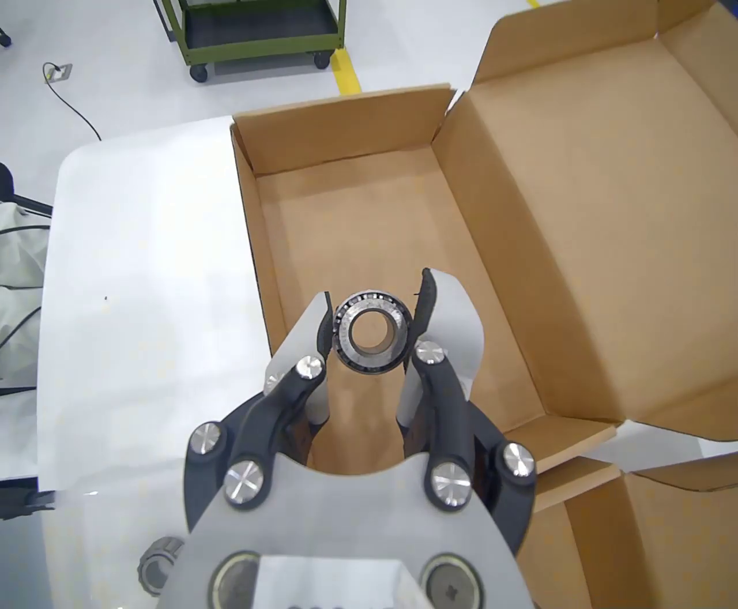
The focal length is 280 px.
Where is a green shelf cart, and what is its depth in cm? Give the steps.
Pixel: (242, 28)
Edges: (176, 41), (343, 41)
Apparent size = 343 − 176 = 167 px
Physical size ≈ 63.7 cm
Depth = focal length × physical size ÷ apparent size = 280 × 63.7 ÷ 167 = 106.8 cm
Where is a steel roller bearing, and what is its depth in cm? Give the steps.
Pixel: (385, 356)
Edges: (372, 290), (372, 373)
Apparent size = 373 − 290 = 83 px
Physical size ≈ 3.6 cm
Depth = focal length × physical size ÷ apparent size = 280 × 3.6 ÷ 83 = 12.1 cm
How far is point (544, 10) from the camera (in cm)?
20.1
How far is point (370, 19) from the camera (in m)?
1.313
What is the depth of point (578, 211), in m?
0.205
